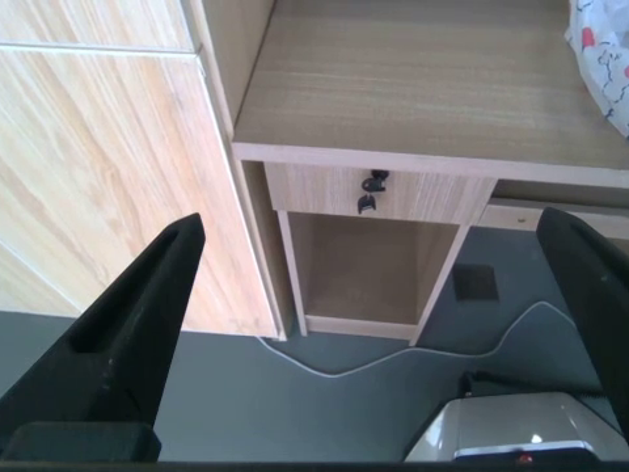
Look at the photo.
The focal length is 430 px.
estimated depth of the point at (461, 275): 118 centimetres
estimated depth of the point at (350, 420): 99 centimetres
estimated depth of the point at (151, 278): 10 centimetres
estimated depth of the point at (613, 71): 42 centimetres
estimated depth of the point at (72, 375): 8 centimetres
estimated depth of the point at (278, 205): 61 centimetres
